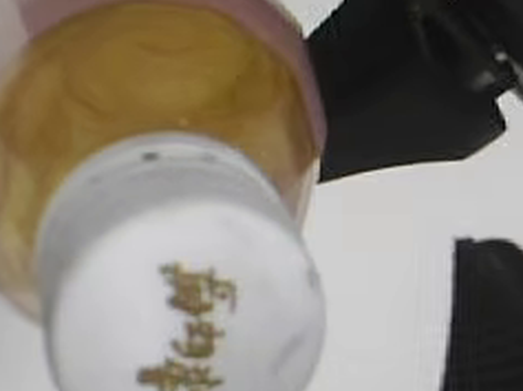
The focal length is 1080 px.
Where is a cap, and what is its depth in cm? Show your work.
Position in the image: (173, 268)
Endpoints: (45, 317), (315, 273)
Apparent size = sqrt((315 - 45)^2 + (317 - 273)^2) = 274 px
Physical size ≈ 3.0 cm
Distance = focal length * physical size / apparent size = 1080 * 3.0 / 274 = 11.8 cm
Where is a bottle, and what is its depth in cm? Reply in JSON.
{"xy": [124, 140], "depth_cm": 13.7}
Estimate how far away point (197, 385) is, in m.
0.118
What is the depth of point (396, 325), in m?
0.485
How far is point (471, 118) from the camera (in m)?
0.199
